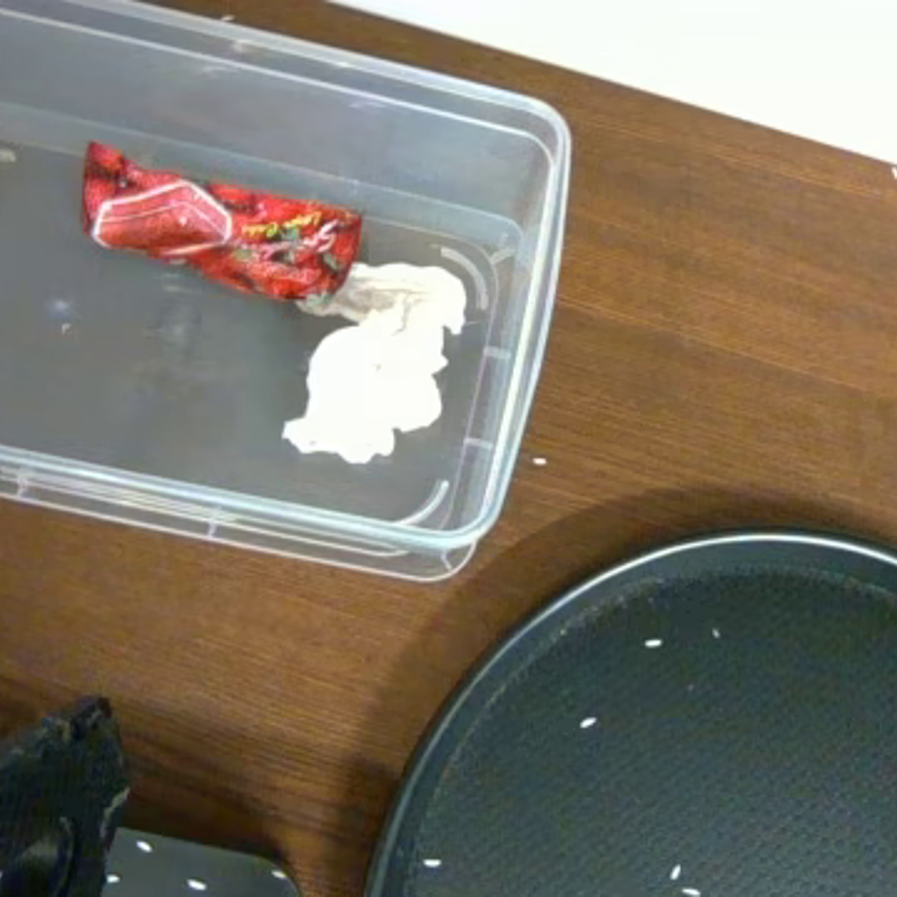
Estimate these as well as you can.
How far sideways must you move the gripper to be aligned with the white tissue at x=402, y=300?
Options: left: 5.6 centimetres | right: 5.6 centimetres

left: 5.6 centimetres

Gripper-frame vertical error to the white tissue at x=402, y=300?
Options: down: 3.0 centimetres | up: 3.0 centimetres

down: 3.0 centimetres

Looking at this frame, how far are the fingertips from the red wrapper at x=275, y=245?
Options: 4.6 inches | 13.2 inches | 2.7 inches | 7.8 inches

13.2 inches

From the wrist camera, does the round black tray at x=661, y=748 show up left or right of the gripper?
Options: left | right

right

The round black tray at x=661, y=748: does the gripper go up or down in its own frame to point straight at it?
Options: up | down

down

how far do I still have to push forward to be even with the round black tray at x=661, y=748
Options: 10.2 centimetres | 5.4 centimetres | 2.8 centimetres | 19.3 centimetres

19.3 centimetres

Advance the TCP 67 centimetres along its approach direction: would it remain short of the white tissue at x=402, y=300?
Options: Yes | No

No

